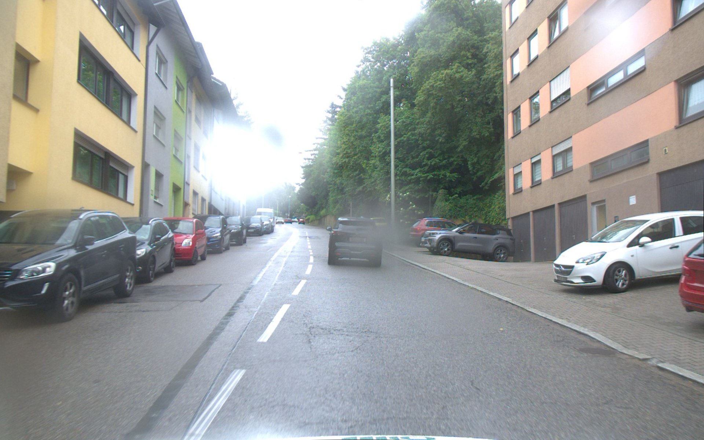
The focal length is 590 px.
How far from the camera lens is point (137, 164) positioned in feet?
76.7

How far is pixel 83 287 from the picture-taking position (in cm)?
951

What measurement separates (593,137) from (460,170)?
24687mm

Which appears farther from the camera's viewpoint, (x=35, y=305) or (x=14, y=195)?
(x=14, y=195)

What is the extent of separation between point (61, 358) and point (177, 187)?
85.9ft

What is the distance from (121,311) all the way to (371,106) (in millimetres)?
44327

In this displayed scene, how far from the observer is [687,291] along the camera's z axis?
8.79 metres

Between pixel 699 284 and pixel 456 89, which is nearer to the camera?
pixel 699 284

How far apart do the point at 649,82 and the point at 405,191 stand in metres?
22.2

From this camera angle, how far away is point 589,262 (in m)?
12.4

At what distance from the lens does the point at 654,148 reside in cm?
1758

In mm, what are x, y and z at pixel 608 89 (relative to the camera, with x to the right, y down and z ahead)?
(8622, -4170, 20369)

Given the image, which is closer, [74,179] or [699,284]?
[699,284]

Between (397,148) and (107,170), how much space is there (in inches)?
902

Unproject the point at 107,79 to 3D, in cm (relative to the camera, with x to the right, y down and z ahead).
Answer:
(-874, -455, 2065)

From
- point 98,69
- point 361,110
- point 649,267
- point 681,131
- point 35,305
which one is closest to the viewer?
point 35,305

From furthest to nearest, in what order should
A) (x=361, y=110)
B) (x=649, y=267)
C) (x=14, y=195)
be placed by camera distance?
(x=361, y=110)
(x=14, y=195)
(x=649, y=267)

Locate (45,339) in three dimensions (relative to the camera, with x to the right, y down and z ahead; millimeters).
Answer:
(-4132, 1553, 7842)

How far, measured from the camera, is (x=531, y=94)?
88.5 ft

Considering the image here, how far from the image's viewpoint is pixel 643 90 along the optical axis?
1817cm

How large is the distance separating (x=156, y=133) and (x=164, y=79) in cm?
290

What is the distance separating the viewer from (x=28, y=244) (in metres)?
10.3

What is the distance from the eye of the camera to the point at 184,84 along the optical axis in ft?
107
